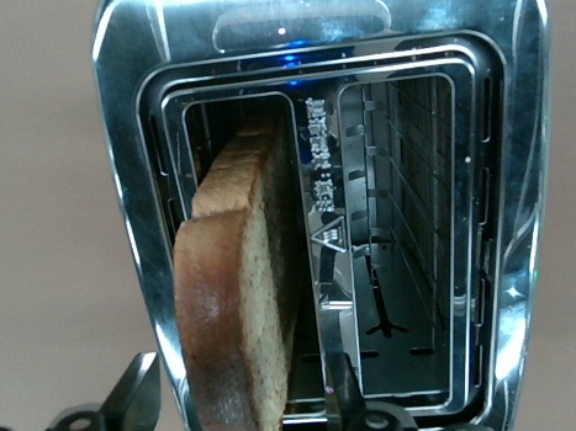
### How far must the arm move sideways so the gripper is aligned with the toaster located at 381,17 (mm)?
right 43 millimeters

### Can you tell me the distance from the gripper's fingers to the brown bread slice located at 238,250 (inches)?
approx. 2.0 inches

